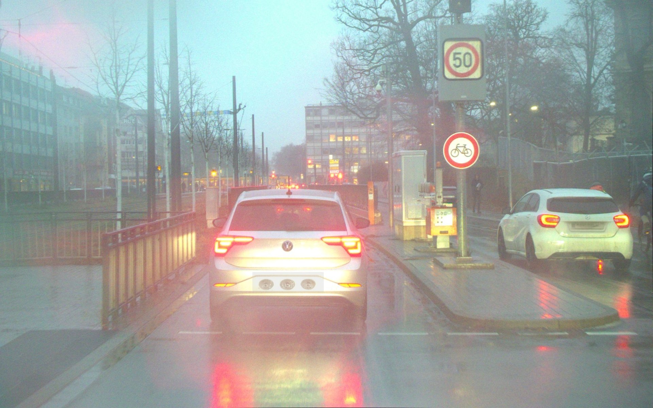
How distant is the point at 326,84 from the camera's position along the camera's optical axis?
752 inches

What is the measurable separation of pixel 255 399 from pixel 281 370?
40cm

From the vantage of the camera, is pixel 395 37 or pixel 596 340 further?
pixel 395 37

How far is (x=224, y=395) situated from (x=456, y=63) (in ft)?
29.5

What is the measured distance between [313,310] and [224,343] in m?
0.94

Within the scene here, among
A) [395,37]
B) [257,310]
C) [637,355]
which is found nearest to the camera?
[637,355]

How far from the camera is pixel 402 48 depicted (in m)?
19.0

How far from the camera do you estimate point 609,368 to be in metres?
5.30

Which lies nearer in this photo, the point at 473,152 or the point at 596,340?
the point at 596,340

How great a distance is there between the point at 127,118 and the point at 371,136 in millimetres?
7103

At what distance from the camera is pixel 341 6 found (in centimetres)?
1892

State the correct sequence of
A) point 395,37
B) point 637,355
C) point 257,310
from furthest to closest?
point 395,37, point 257,310, point 637,355

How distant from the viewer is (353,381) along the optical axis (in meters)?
11.5

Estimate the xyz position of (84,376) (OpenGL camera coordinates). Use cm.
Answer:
(-189, -138, -916)

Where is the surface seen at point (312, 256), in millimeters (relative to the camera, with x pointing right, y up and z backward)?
(-118, -559, -11657)

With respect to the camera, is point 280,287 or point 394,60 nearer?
point 280,287

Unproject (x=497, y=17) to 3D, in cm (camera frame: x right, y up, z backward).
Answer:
(280, 293, -1880)

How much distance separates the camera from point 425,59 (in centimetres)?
1900

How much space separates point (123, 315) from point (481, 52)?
29.4 ft

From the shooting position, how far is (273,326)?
11.5 m

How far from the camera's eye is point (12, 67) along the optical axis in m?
9.04

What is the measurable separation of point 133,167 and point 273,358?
13.5m

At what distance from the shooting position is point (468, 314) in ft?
41.1
